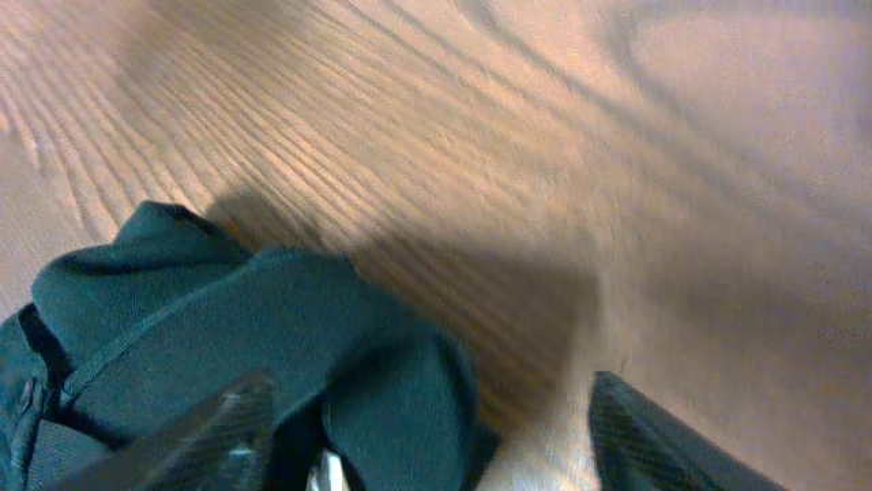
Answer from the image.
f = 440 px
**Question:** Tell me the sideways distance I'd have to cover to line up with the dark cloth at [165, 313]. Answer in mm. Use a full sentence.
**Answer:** Relative to the jaws, the side-to-side position of the dark cloth at [165, 313] is 98 millimeters left.

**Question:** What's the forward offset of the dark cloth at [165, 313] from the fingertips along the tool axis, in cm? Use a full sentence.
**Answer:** The axial distance from the jaws to the dark cloth at [165, 313] is 6.4 centimeters.

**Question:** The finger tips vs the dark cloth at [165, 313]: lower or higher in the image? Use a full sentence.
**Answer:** The finger tips are lower in the image.

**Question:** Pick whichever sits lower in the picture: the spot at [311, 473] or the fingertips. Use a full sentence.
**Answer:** In the picture, the spot at [311, 473] appears lower than the fingertips.

